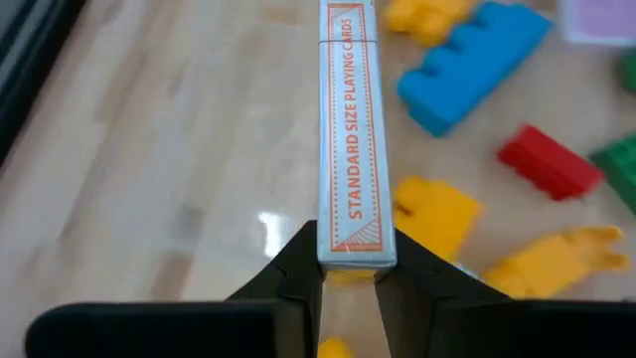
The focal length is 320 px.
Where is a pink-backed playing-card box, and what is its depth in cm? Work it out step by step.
Position in the image: (347, 129)
Edges: (321, 134), (384, 134)
Size in pixels = 384 - 321 = 63 px
Real size ≈ 1.7 cm
Depth = focal length × real size / size in pixels = 320 × 1.7 / 63 = 8.6 cm
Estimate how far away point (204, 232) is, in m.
0.279
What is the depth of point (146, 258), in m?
0.277
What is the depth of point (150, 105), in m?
0.317
